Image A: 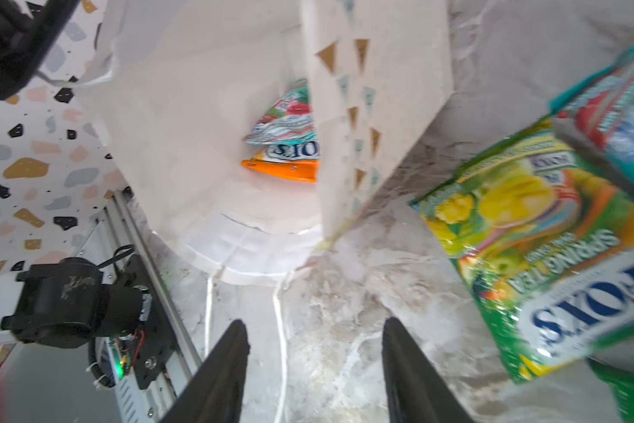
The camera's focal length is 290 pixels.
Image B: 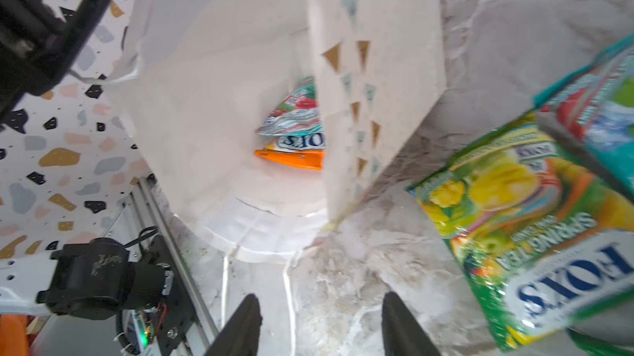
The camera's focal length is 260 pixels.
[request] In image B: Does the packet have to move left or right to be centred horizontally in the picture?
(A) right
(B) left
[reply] (B) left
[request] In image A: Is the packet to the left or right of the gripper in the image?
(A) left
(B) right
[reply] (B) right
